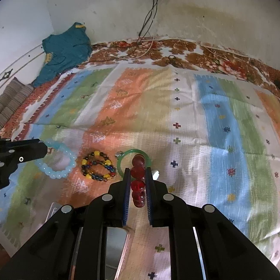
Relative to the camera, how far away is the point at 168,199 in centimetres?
7.7

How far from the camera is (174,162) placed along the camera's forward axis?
27.3 cm

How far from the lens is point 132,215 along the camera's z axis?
220 mm

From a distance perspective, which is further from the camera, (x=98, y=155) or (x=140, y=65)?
(x=140, y=65)

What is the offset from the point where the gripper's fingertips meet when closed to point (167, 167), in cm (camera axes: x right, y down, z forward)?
(5.6, 1.9, 14.0)

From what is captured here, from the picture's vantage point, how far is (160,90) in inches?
16.86

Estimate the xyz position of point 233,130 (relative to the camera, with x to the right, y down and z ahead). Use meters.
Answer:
(0.261, -0.027, 0.302)

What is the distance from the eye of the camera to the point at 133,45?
2.317 feet

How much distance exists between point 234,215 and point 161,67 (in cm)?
61.2

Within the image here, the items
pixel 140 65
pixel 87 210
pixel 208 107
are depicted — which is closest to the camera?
pixel 87 210

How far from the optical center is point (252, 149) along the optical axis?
0.875ft

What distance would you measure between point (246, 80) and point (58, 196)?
90.3cm

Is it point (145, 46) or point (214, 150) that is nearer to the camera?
point (214, 150)

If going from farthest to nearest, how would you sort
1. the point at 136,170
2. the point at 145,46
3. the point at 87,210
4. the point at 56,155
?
the point at 145,46, the point at 56,155, the point at 136,170, the point at 87,210

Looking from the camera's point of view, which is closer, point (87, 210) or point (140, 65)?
point (87, 210)

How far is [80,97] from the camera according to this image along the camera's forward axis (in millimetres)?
450

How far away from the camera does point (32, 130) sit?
14.73 inches

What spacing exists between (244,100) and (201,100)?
0.739 ft

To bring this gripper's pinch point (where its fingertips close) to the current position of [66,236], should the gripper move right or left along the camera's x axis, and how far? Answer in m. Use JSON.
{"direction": "left", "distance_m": 0.039}

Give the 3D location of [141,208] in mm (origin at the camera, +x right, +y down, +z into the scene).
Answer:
(3, 130, 226)

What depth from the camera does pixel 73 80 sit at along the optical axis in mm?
552

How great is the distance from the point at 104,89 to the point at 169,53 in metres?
0.447

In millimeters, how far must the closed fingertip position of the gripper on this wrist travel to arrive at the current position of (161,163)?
154

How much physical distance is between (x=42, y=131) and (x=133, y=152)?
1.074 ft

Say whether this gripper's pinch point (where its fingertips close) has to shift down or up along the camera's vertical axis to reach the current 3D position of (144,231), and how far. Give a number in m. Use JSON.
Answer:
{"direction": "down", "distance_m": 0.127}

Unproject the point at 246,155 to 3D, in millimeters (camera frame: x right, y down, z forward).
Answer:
(277, 40, 259)

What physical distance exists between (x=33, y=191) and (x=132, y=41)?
3.221 ft
